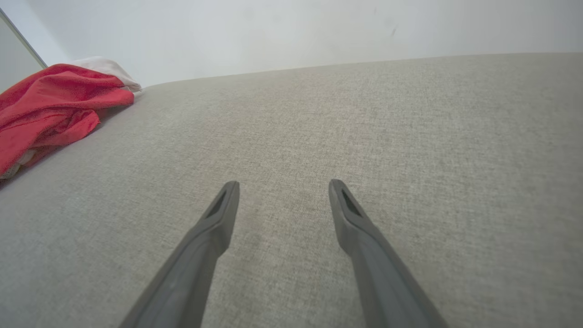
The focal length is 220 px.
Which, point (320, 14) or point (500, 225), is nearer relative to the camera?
point (500, 225)

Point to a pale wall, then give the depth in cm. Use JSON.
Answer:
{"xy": [291, 31], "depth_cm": 46.4}

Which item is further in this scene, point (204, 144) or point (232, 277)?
point (204, 144)

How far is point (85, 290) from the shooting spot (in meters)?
0.122

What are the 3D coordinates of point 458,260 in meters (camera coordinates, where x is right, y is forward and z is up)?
(0.067, 0.087, -0.032)

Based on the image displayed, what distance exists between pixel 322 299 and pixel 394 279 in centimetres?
3.9

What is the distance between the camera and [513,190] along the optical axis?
0.331 ft

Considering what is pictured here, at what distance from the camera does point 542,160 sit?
0.354 feet

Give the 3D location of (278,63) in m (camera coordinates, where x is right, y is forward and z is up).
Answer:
(-0.034, 0.523, 0.280)

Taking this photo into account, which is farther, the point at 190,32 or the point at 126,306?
the point at 190,32

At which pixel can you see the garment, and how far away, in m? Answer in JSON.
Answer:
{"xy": [50, 105], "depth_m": 0.261}

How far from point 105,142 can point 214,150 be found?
173 millimetres

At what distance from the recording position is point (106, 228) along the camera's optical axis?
149mm

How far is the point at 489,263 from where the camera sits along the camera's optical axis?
84 millimetres

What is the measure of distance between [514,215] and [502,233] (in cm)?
1.2

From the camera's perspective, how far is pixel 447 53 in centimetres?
38.9

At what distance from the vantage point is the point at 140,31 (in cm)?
60.8

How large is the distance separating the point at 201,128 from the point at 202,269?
175 mm

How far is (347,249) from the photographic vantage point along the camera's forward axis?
8.5 centimetres
